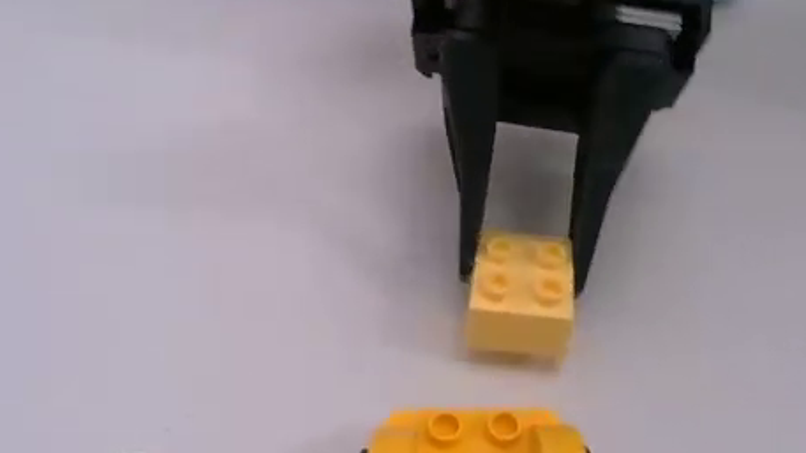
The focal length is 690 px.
Not the length, the width: how wide is the block located at (519, 309) (cm)? Round it. -> 3
Looking at this photo, what's the depth of the block located at (519, 309) (cm)? Round it. -> 21
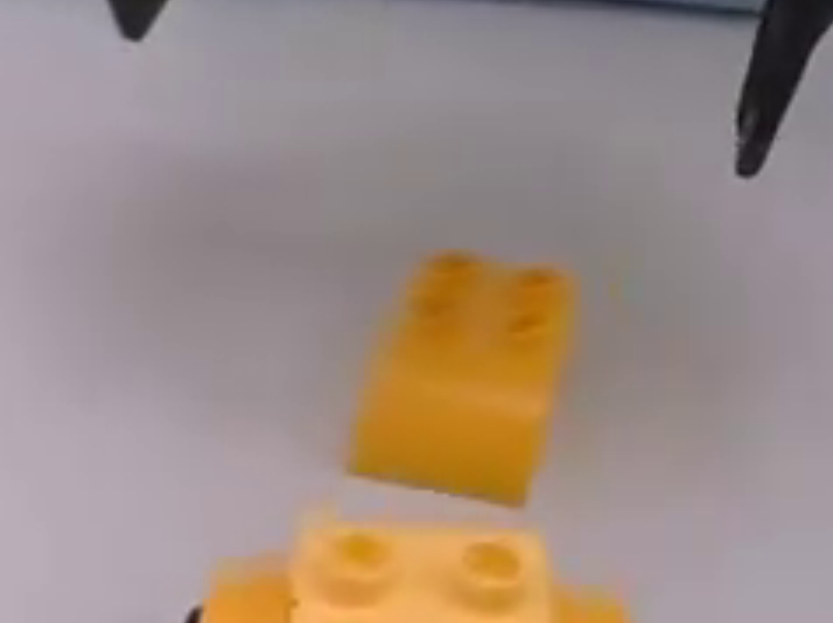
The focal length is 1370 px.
Looking at this photo, what's the depth of the block located at (467, 369) (cm)? Round it. -> 24
